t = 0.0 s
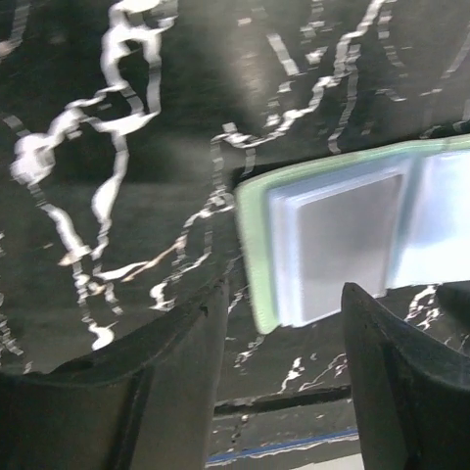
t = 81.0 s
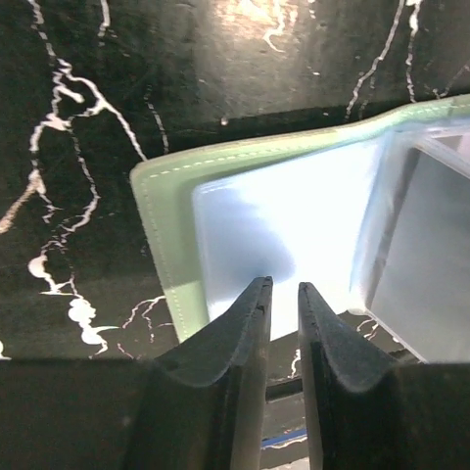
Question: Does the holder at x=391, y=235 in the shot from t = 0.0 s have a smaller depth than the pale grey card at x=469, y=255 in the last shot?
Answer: No.

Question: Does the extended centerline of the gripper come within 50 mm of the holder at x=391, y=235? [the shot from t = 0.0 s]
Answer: No.

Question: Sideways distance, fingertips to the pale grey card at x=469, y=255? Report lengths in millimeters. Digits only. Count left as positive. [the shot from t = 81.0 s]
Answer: -59

